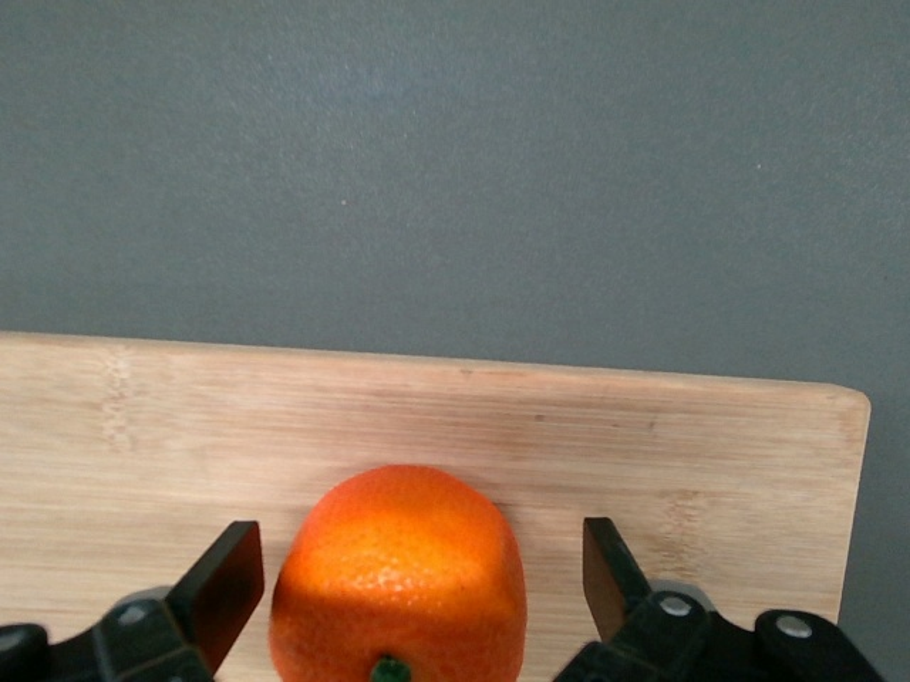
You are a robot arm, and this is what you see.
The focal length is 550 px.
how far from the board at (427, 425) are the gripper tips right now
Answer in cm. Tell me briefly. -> 3.9cm, roughly.
